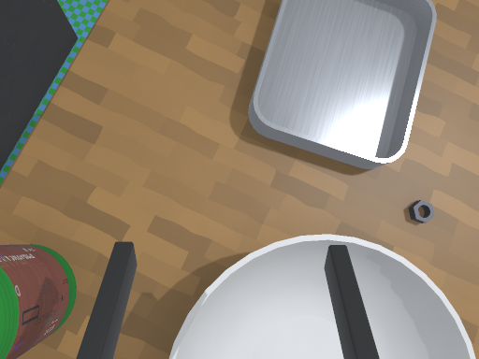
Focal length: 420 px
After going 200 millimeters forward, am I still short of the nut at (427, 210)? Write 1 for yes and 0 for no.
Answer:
0
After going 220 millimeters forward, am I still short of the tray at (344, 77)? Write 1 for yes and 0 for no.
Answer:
0
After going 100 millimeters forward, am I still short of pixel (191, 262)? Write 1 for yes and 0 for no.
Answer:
0
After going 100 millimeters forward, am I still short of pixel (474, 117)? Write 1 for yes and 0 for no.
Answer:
1
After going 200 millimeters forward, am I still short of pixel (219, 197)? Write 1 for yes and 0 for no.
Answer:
0
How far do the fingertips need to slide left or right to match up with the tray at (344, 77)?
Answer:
Approximately 7.2 centimeters right.
